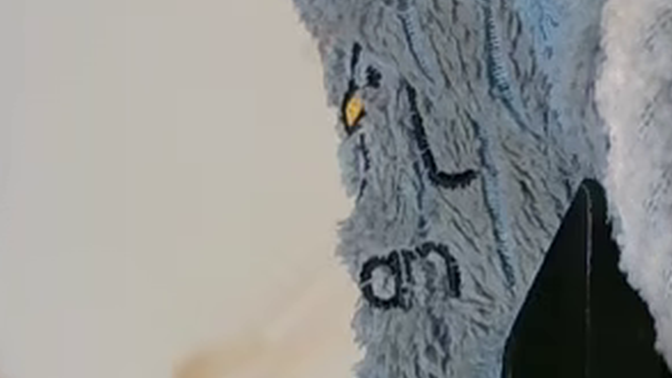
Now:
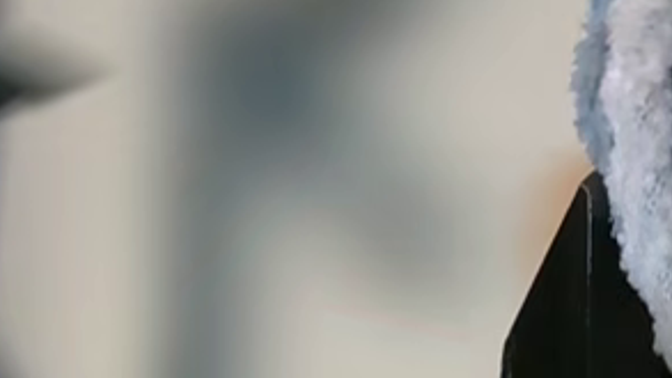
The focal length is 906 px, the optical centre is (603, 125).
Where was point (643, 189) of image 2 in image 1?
moved
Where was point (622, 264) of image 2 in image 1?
on the gripper
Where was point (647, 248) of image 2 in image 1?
moved
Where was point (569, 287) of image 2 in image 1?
on the gripper
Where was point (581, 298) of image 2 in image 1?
on the gripper
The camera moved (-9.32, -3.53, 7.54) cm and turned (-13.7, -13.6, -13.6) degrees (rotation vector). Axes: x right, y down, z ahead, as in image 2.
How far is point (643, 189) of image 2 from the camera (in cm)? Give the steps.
Same point in image 1: it moved, so can't triangulate
Depth ≈ 8.6 cm
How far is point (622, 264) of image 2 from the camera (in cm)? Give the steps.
Same point in image 1: it moves with the camera, so can't triangulate
Depth ≈ 9.2 cm
